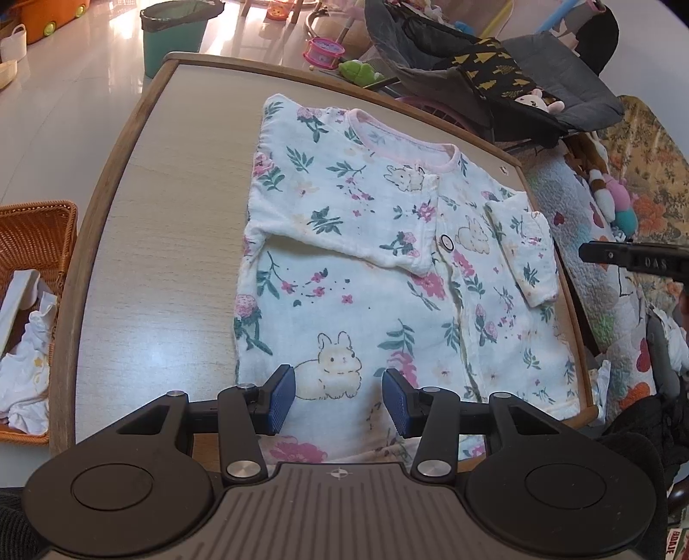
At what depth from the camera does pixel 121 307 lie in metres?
0.146

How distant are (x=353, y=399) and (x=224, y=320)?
3.32 inches

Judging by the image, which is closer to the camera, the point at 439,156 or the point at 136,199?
the point at 136,199

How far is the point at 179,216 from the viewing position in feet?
0.592

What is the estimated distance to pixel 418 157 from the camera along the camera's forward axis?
298mm

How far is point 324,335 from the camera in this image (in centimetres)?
18.2

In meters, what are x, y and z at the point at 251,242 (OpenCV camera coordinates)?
(-0.051, -0.032, 0.178)

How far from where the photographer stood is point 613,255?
20.9 centimetres

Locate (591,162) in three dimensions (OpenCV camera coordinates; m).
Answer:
(0.982, -0.530, 0.883)

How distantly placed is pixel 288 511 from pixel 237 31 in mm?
1774

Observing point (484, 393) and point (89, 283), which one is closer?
point (89, 283)

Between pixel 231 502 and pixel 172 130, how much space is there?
254 mm

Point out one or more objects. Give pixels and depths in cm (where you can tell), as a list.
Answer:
- wicker basket (38, 241)
- green bin (176, 38)
- wooden table (172, 224): 17.6 cm
- pink collar (443, 149): 32.8 cm
- dark baby chair (495, 73): 76.4 cm

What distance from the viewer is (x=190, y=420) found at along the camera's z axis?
0.087m

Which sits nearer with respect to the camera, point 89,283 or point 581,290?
point 89,283

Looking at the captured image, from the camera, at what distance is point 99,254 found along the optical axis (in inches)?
5.90

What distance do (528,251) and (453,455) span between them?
0.298 m

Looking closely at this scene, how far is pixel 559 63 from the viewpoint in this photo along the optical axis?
2.361ft
